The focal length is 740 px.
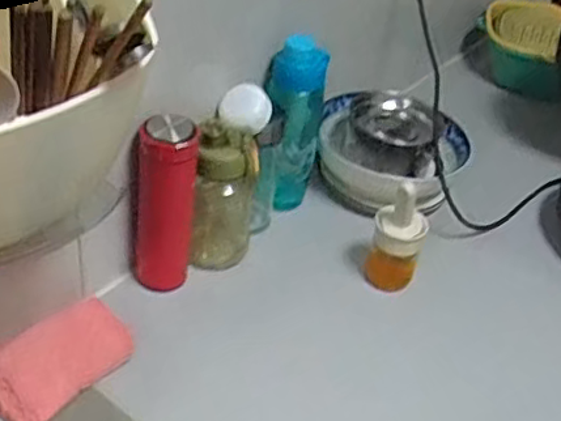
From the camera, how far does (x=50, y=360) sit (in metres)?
0.77

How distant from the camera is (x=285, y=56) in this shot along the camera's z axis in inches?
36.34

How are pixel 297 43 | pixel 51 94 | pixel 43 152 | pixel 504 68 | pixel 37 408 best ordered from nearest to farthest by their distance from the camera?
pixel 51 94 < pixel 43 152 < pixel 37 408 < pixel 297 43 < pixel 504 68

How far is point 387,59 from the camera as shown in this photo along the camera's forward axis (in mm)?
1205

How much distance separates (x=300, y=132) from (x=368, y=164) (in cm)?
12.8

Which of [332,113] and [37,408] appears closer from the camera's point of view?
[37,408]

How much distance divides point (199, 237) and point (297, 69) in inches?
9.59

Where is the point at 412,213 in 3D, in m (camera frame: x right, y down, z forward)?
(0.158, 0.004, 0.888)

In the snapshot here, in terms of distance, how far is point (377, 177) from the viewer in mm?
992

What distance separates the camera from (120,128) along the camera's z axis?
620 millimetres

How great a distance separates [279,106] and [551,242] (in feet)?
1.45

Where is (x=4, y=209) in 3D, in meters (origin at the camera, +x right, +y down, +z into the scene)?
(-0.218, -0.001, 0.584)

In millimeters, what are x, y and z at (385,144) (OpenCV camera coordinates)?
(147, -93, 1044)

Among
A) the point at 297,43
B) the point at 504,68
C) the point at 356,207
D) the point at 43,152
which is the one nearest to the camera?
the point at 43,152

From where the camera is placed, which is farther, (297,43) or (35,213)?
(297,43)

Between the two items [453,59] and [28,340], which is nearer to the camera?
[28,340]

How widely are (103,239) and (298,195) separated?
29.7cm

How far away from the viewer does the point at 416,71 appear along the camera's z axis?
120.9 cm

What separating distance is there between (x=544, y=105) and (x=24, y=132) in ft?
3.44

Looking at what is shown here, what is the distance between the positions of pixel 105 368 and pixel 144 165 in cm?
22.0

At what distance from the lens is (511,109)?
4.581 feet

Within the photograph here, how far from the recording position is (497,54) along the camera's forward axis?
1393 millimetres

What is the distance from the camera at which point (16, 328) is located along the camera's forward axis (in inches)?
31.39
